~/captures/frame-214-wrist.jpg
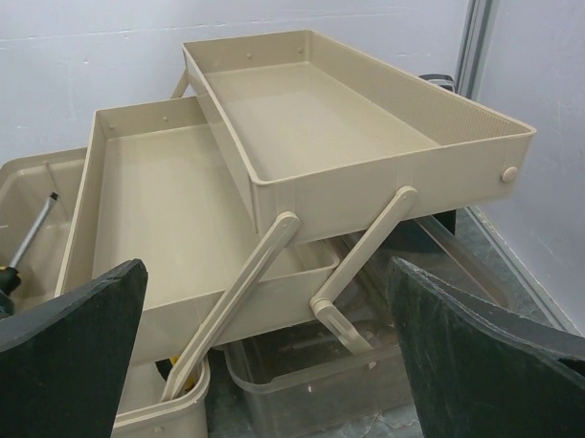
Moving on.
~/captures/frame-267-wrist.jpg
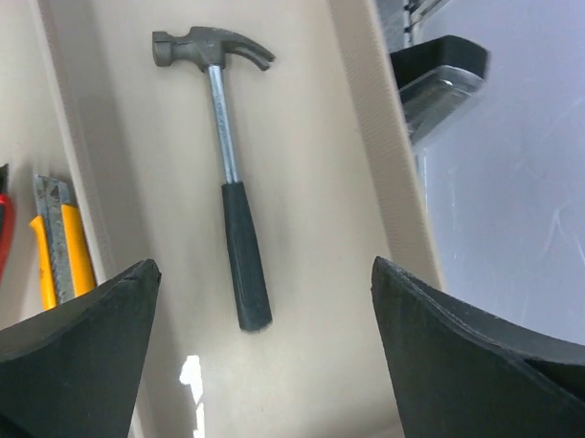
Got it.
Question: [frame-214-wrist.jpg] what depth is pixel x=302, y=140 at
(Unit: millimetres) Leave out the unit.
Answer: 354

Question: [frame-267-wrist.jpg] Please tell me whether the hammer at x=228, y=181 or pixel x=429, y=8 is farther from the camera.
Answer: pixel x=429, y=8

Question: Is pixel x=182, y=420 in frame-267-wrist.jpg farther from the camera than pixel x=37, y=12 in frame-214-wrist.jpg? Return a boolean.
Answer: False

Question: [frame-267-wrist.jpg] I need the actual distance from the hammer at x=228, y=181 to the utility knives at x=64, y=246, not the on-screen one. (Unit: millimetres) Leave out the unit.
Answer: 115

